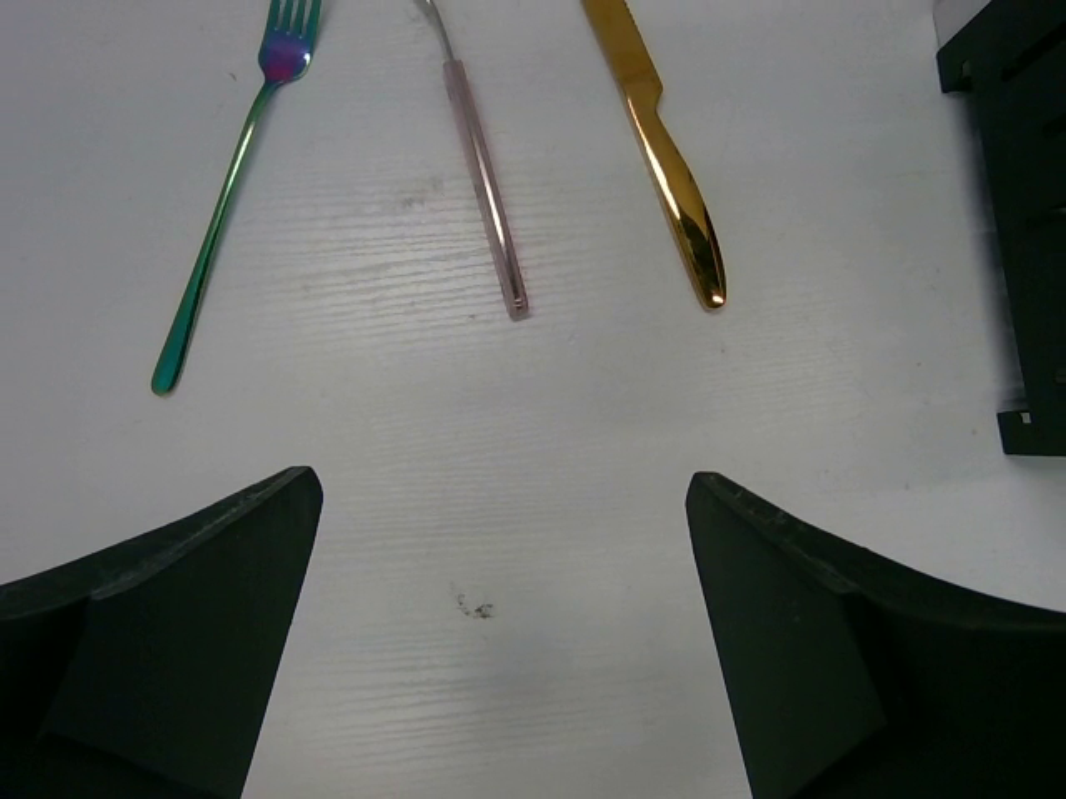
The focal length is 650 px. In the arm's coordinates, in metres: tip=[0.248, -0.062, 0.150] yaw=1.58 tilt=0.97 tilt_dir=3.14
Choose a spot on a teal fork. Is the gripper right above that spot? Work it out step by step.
Teal fork: pixel (217, 225)
Spot straight below the gripper: (507, 475)
Error right in the image: about -0.132 m
Error up in the image: about 0.111 m
Image right, in the arm's axes = (cos(yaw), sin(yaw)) = (cos(1.58), sin(1.58)) = (-0.009, 1.000)
Image up, in the arm's axes = (-sin(yaw), cos(yaw)) = (-1.000, -0.009)
Move = error right * image right + error up * image up = -0.132 * (-0.009, 1.000) + 0.111 * (-1.000, -0.009) = (-0.110, -0.133) m
Goal = tip + move = (0.248, -0.062) + (-0.110, -0.133) = (0.138, -0.195) m
Distance to move = sqrt((-0.110)^2 + (-0.133)^2) = 0.173 m
Lined up (within 0.02 m)? 0.173 >= 0.02, so no
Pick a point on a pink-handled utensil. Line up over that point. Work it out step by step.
Pink-handled utensil: pixel (487, 183)
Spot straight below the gripper: (507, 475)
Error right in the image: about -0.010 m
Error up in the image: about 0.129 m
Image right, in the arm's axes = (cos(yaw), sin(yaw)) = (cos(1.58), sin(1.58)) = (-0.009, 1.000)
Image up, in the arm's axes = (-sin(yaw), cos(yaw)) = (-1.000, -0.009)
Move = error right * image right + error up * image up = -0.010 * (-0.009, 1.000) + 0.129 * (-1.000, -0.009) = (-0.129, -0.011) m
Goal = tip + move = (0.248, -0.062) + (-0.129, -0.011) = (0.119, -0.073) m
Distance to move = sqrt((-0.129)^2 + (-0.011)^2) = 0.129 m
Lined up already (within 0.02 m)? 0.129 >= 0.02, so no
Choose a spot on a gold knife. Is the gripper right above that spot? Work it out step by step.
Gold knife: pixel (667, 167)
Spot straight below the gripper: (507, 475)
Error right in the image: about 0.070 m
Error up in the image: about 0.137 m
Image right, in the arm's axes = (cos(yaw), sin(yaw)) = (cos(1.58), sin(1.58)) = (-0.009, 1.000)
Image up, in the arm's axes = (-sin(yaw), cos(yaw)) = (-1.000, -0.009)
Move = error right * image right + error up * image up = 0.070 * (-0.009, 1.000) + 0.137 * (-1.000, -0.009) = (-0.138, 0.069) m
Goal = tip + move = (0.248, -0.062) + (-0.138, 0.069) = (0.110, 0.007) m
Distance to move = sqrt((-0.138)^2 + 0.069^2) = 0.154 m
Lined up (within 0.02 m)? 0.154 >= 0.02, so no
